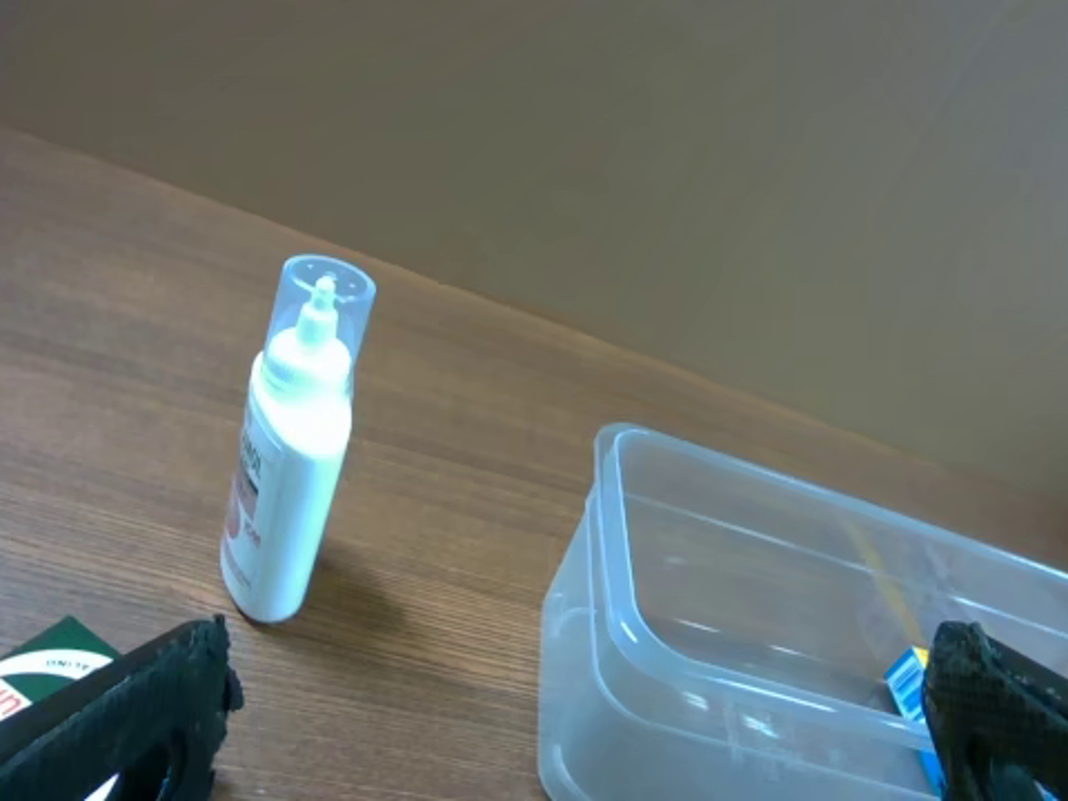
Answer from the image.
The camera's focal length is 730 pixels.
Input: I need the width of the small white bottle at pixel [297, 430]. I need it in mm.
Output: 34 mm
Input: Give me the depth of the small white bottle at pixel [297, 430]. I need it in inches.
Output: 9.3 in
